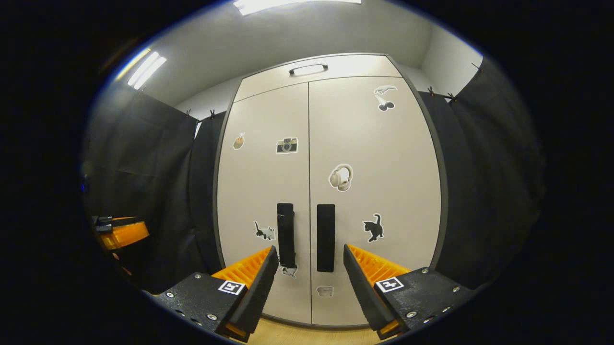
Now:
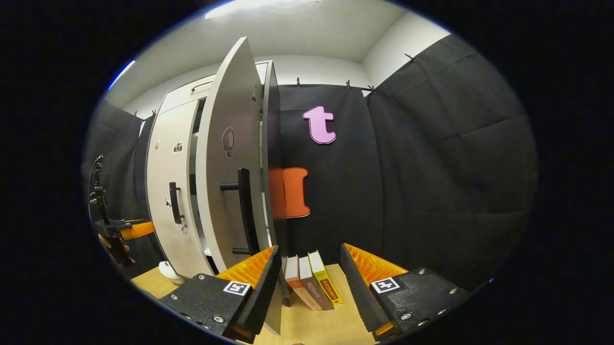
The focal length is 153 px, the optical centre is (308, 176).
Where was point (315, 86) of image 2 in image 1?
hidden
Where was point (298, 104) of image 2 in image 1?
hidden
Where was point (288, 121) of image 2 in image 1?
hidden
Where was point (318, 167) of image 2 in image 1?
hidden
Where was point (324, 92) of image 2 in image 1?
hidden
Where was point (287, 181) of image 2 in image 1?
hidden
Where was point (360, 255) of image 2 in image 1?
on the gripper
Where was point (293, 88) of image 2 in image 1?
hidden
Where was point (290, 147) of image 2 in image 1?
hidden
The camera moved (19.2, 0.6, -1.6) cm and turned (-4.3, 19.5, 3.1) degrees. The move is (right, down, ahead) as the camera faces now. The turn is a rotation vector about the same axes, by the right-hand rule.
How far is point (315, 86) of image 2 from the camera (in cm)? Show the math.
In image 1: hidden, so can't triangulate
Depth ≈ 103.4 cm
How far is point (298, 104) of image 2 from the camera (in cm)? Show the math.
In image 1: hidden, so can't triangulate
Depth ≈ 98.0 cm
